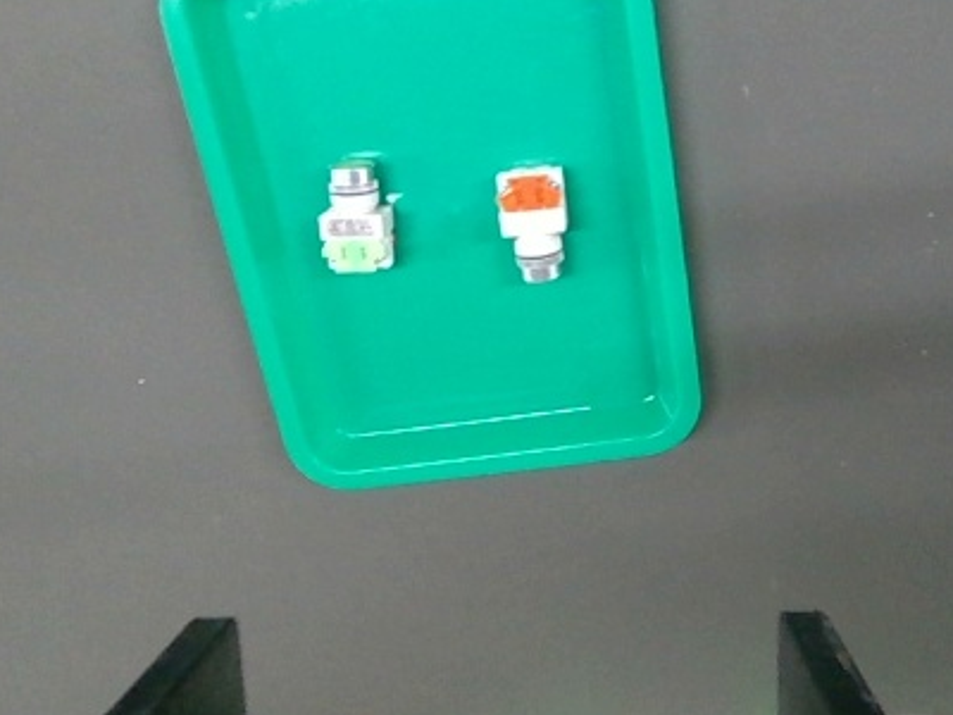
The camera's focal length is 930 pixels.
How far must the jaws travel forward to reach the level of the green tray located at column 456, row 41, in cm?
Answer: Approximately 37.4 centimetres.
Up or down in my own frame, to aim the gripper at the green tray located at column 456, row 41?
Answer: Up.
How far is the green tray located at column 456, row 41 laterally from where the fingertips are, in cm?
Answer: Left: 5.6 centimetres.
